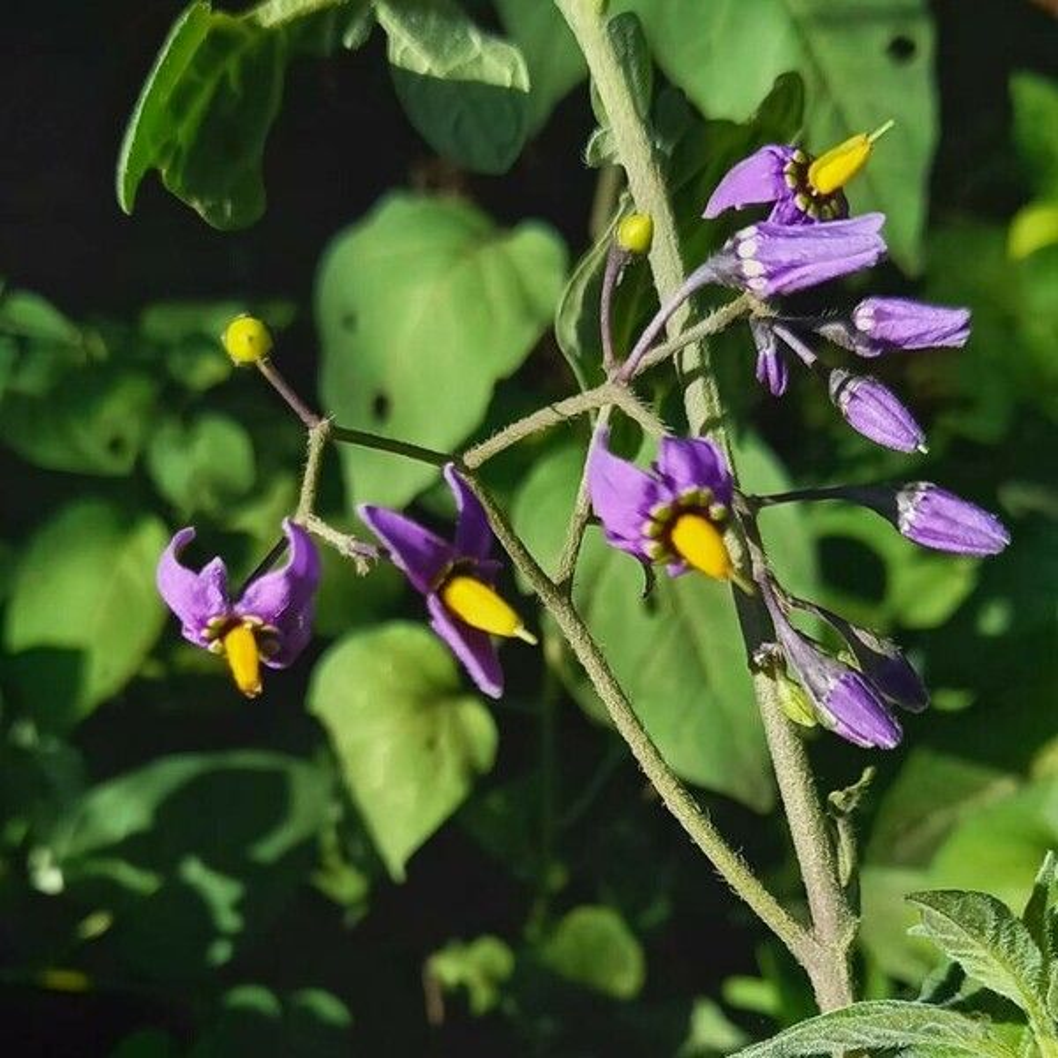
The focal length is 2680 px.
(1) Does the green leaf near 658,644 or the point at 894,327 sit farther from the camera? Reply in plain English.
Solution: It's the green leaf near 658,644.
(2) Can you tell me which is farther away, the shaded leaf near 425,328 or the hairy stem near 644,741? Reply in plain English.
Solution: The shaded leaf, I'd say.
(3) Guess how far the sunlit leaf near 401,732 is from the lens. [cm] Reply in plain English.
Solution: Close to 22.5cm.
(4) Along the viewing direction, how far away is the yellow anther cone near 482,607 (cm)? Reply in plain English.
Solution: 15.4cm.
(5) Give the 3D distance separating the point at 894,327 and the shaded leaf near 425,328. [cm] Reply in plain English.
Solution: About 6.9cm, straight-line.
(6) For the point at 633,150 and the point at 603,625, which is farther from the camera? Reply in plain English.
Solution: The point at 603,625 is more distant.
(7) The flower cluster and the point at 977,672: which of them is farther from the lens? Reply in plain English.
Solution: The point at 977,672 is the farther one.
